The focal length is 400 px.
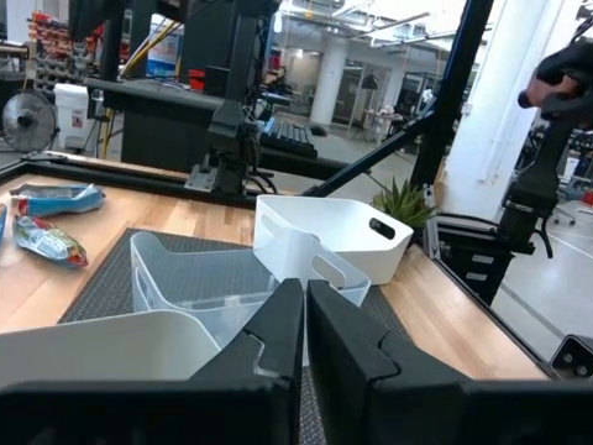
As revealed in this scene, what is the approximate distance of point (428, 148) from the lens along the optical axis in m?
0.761

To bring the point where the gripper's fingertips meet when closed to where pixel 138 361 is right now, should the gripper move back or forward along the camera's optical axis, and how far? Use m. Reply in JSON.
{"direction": "forward", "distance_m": 0.143}

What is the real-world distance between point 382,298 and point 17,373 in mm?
409

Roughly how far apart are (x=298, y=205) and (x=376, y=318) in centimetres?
20.0

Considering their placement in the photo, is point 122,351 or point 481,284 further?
point 481,284

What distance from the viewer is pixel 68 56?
2946 millimetres

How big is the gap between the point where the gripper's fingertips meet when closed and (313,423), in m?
0.253

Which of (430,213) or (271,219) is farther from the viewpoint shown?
(430,213)

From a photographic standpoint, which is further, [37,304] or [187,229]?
[187,229]

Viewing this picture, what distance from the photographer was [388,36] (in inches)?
157.52

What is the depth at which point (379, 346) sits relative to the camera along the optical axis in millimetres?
69

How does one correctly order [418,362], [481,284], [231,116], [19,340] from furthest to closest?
[481,284]
[231,116]
[19,340]
[418,362]

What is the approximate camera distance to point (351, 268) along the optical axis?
0.398 metres

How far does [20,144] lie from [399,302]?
3119 millimetres

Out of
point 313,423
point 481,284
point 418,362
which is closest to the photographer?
point 418,362

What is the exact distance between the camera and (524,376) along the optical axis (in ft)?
1.443

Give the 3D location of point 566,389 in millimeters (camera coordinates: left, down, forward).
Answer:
(-24, 15, 36)

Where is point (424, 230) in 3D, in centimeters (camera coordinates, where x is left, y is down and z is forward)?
(-23.1, 1.5, 74.7)

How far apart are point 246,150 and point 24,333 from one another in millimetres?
562

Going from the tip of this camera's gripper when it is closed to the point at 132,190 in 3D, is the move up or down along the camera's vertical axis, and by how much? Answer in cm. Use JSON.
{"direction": "up", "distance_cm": 7.5}

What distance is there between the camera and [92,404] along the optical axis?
0.033 metres

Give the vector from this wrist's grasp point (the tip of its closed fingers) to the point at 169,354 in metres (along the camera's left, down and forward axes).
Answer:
(0.087, 0.068, 0.151)

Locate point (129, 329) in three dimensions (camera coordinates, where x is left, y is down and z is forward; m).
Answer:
(0.107, 0.068, 0.247)

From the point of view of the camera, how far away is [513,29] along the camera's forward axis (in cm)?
312.1

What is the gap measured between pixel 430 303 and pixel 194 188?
17.73 inches

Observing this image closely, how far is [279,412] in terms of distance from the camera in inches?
1.39

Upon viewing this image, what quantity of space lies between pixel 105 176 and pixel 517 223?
82.0 centimetres
